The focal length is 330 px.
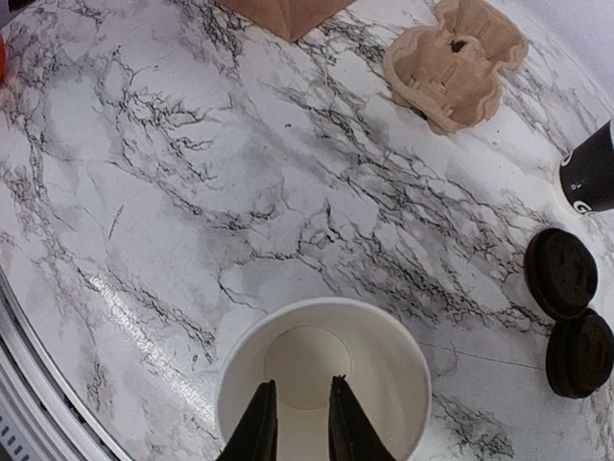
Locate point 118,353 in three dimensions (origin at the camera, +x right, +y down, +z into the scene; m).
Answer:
(-0.136, 0.094, 0.211)

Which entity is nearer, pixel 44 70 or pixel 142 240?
pixel 142 240

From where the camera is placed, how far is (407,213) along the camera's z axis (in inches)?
9.97

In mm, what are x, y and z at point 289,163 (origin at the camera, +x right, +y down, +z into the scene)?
(-8, -50, 256)

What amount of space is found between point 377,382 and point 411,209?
0.16 metres

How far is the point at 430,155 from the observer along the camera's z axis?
0.879 ft

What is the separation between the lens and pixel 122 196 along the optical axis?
0.24 meters

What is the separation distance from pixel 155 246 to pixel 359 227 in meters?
0.15

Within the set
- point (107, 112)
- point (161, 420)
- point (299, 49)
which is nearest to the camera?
point (161, 420)

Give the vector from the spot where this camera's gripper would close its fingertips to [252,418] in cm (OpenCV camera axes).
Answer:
(-1.3, -0.5, -2.2)

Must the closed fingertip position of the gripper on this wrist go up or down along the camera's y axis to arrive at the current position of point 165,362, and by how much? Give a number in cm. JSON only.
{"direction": "down", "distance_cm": 4.5}

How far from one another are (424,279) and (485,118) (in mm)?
140

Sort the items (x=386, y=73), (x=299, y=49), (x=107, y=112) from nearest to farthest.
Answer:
(x=386, y=73) < (x=107, y=112) < (x=299, y=49)

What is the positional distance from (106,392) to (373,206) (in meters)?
0.25

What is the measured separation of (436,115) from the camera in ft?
0.75

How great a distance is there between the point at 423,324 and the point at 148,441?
22.9 centimetres

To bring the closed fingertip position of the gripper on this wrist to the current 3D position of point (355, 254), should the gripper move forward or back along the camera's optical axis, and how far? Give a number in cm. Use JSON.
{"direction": "forward", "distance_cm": 14.9}

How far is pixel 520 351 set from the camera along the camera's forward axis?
0.23 metres

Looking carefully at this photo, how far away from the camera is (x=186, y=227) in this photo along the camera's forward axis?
0.781ft

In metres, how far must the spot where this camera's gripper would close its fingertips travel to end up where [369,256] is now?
0.16

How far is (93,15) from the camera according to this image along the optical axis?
289mm

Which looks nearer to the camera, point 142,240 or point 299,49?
point 142,240

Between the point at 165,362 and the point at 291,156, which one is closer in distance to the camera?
the point at 165,362

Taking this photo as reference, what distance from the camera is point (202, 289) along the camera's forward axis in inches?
8.98

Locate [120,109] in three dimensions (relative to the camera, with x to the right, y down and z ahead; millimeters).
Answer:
(-163, -107, 258)

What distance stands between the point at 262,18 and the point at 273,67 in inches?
2.46

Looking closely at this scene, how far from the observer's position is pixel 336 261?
0.788ft
